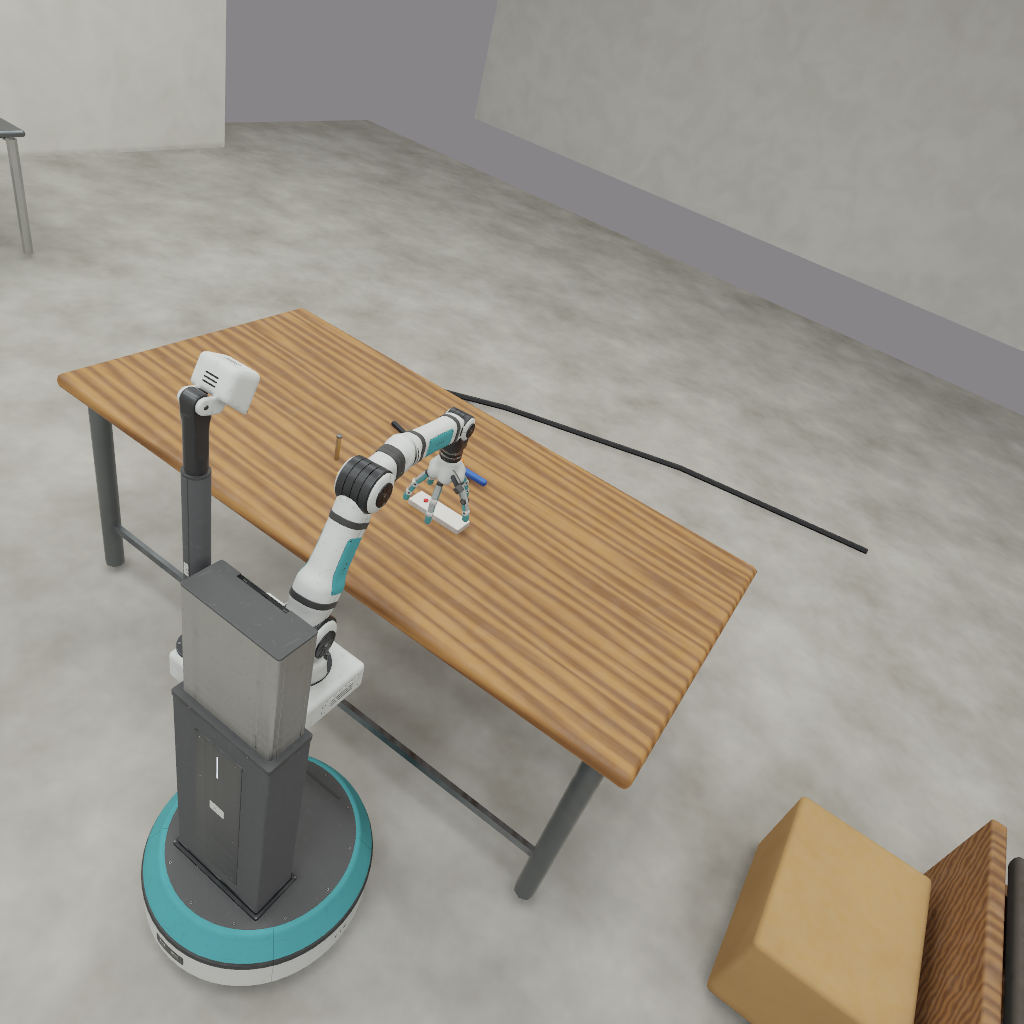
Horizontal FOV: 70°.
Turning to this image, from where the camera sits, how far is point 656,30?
9681 mm

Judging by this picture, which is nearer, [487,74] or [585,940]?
[585,940]

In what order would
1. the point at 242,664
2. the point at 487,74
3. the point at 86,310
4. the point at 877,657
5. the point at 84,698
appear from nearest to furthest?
the point at 242,664
the point at 84,698
the point at 877,657
the point at 86,310
the point at 487,74

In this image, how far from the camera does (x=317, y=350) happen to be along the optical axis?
2.944 meters

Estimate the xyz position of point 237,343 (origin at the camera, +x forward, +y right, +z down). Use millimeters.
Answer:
(2830, -1062, -652)

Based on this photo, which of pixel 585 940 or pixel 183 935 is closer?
pixel 183 935

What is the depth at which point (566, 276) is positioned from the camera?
691.9 cm

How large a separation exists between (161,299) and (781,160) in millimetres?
8197

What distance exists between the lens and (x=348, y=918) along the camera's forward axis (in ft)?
6.632

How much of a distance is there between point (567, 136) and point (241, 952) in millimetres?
11365

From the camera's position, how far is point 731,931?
2.317 metres

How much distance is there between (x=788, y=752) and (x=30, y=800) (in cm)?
273.9

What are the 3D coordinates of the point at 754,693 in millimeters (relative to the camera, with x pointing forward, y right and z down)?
(3277, 1087, 813)

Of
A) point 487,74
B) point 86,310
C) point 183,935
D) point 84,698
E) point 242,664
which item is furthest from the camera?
point 487,74

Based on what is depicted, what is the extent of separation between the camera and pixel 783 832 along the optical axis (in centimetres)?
242.2

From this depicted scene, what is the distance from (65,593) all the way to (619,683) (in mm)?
2139

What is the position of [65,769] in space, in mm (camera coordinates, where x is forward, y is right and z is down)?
(2268, -1385, 799)

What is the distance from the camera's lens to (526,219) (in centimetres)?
802.1

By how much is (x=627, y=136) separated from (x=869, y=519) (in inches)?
309.38

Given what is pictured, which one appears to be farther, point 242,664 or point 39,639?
point 39,639

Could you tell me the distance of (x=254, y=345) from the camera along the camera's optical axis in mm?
2851

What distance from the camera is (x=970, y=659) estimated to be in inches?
152.58

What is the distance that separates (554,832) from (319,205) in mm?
6256
